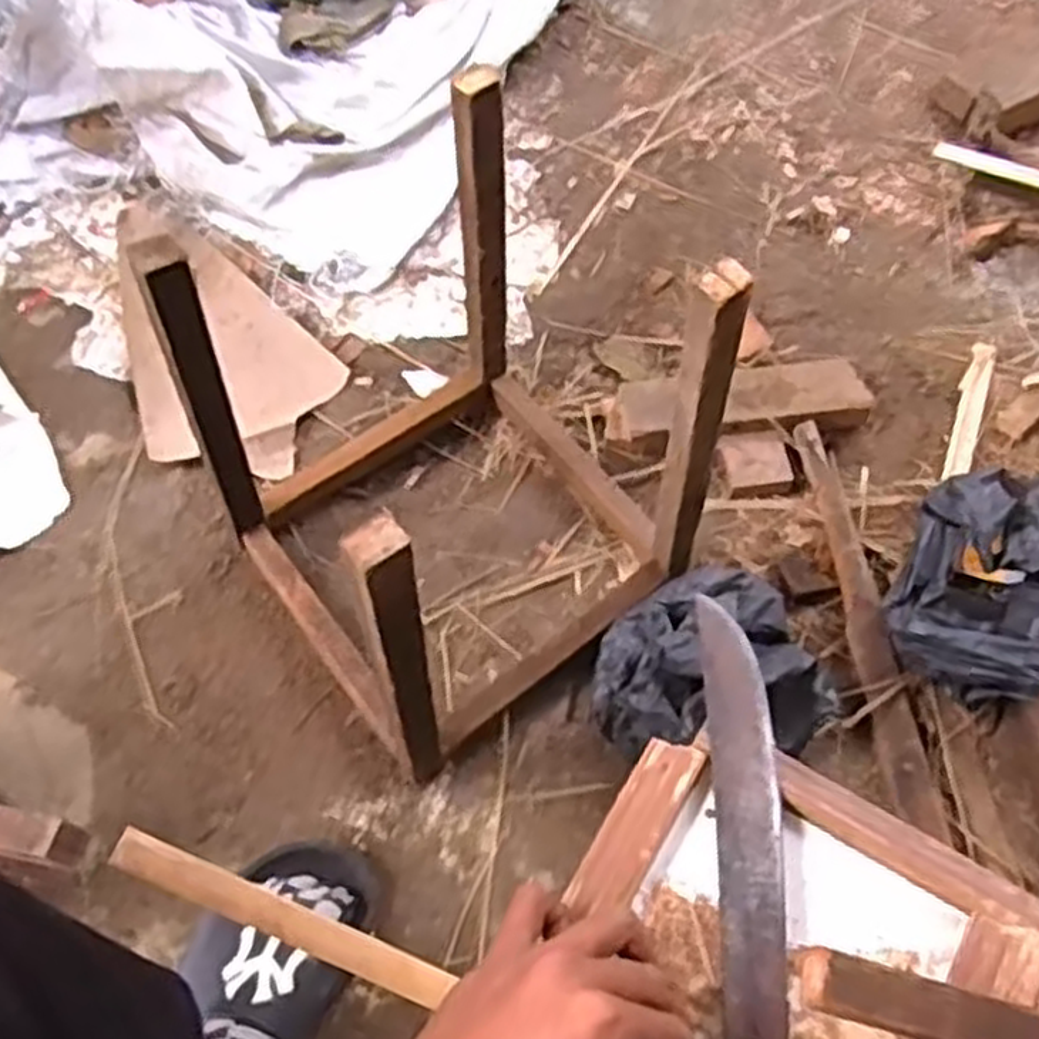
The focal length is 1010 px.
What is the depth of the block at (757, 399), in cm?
97.5
